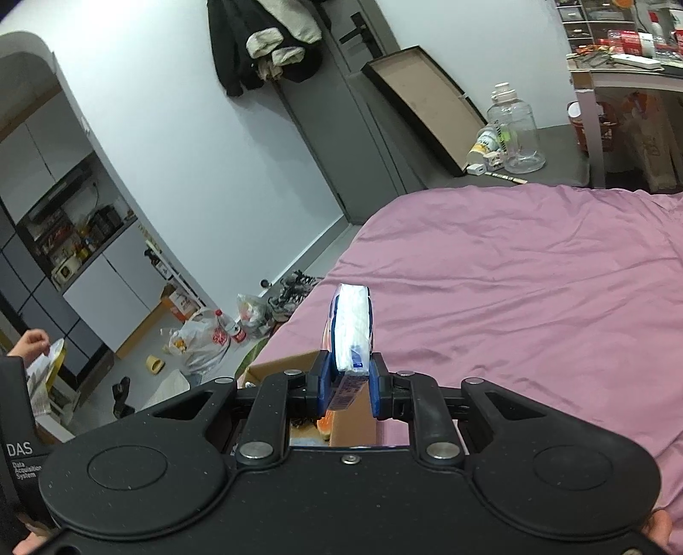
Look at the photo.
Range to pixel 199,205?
1.29 metres
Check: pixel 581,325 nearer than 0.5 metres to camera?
yes
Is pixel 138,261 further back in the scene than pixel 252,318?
yes
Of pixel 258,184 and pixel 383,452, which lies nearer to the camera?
pixel 383,452
